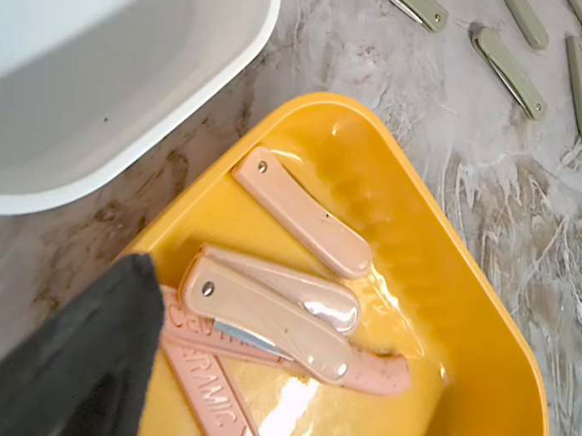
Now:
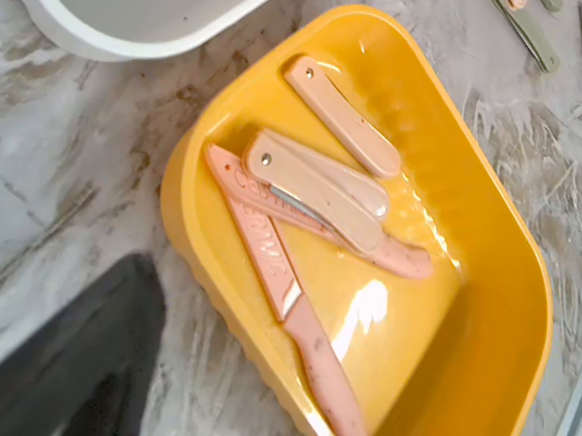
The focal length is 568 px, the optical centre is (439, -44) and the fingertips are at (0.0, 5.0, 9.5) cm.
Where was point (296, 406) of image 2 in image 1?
out of view
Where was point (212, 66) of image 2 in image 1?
[142, 173]
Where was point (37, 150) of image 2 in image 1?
out of view
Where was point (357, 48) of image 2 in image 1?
[323, 132]
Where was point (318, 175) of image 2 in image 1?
[272, 296]
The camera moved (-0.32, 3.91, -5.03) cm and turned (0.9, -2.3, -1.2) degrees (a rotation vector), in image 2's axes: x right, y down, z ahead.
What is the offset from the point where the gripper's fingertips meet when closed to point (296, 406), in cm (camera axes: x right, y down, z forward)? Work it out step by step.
Same point in image 1: out of view, so can't triangulate
Depth ≈ 25.7 cm
Right of the camera ≈ -6.5 cm
Down from the camera ≈ 19.0 cm
Offset = (right, down, depth) − fingertips = (-6.5, 19.0, 25.7) − (0.0, 5.0, 9.5) = (-6.5, 14.0, 16.2) cm
If I closed now, would that point be between the fingertips? no
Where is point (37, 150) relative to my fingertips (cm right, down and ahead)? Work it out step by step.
Same point in image 1: out of view, so can't triangulate
Depth ≈ 26.0 cm
Right of the camera ≈ -18.4 cm
Down from the camera ≈ 8.3 cm
Offset = (right, down, depth) − fingertips = (-18.4, 8.3, 26.0) − (0.0, 5.0, 9.5) = (-18.4, 3.3, 16.5) cm
If I closed now, would that point be between the fingertips? no
